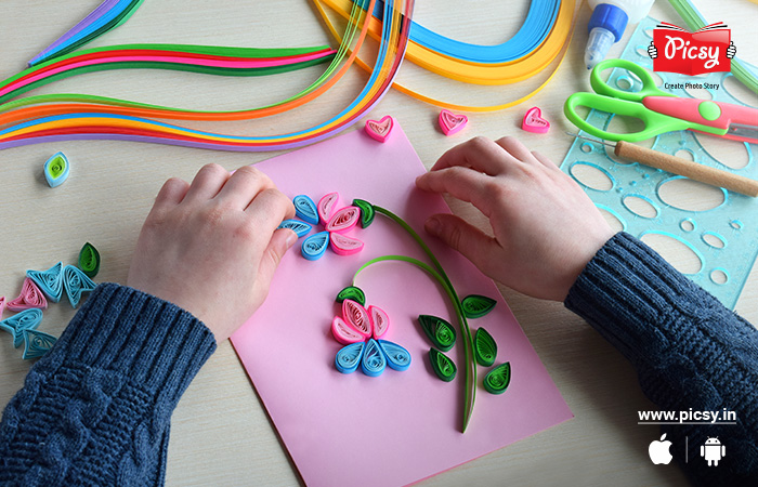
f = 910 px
How long is the green paper stem at 455,304 at its longest point?
Answer:
12.4 cm
How far off is the green scissor handle at 623,109 from whoever took this picture?
Answer:
57.2 cm
